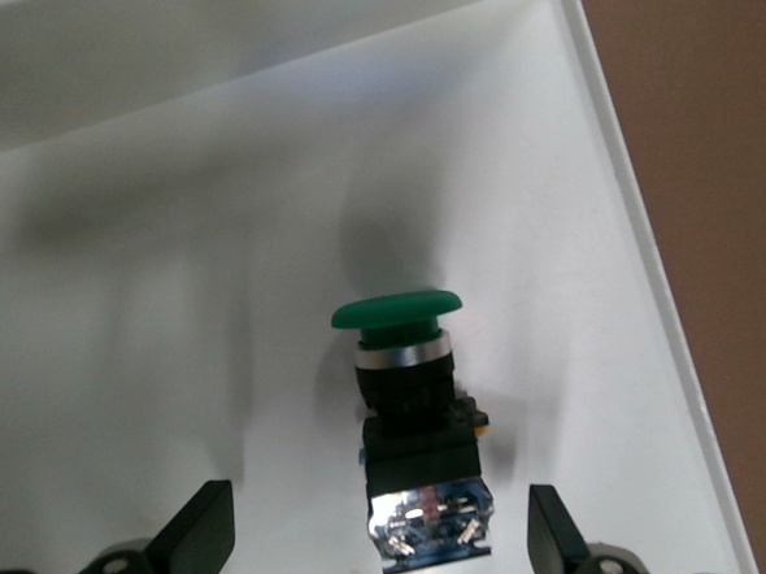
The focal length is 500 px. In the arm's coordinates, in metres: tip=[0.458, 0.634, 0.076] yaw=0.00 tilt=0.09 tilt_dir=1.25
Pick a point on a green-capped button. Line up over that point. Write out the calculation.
Green-capped button: pixel (391, 321)
Spot straight below the gripper: (385, 496)
Gap right in the image ≈ 0.003 m
Gap up in the image ≈ 0.058 m
Image right, in the arm's axes = (cos(yaw), sin(yaw)) = (cos(0.00), sin(0.00)) = (1.000, 0.000)
Image up, in the arm's axes = (-sin(yaw), cos(yaw)) = (0.000, 1.000)
Move = gap right * image right + gap up * image up = 0.003 * (1.000, 0.000) + 0.058 * (0.000, 1.000) = (0.003, 0.058) m
Target = tip + move = (0.458, 0.634) + (0.003, 0.058) = (0.461, 0.692) m
Distance to move = sqrt(0.003^2 + 0.058^2) = 0.058 m
Lined up before the move (within 0.02 m)? 0.058 >= 0.02, so no
